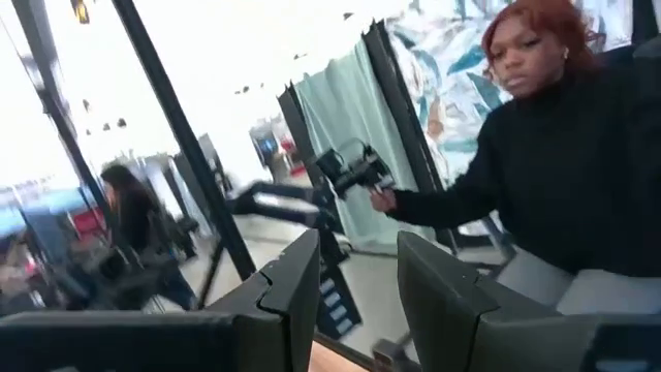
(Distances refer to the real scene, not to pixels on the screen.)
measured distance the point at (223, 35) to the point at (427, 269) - 3.71 m
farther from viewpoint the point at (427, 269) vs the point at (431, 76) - the point at (431, 76)
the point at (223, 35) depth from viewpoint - 3.28 m
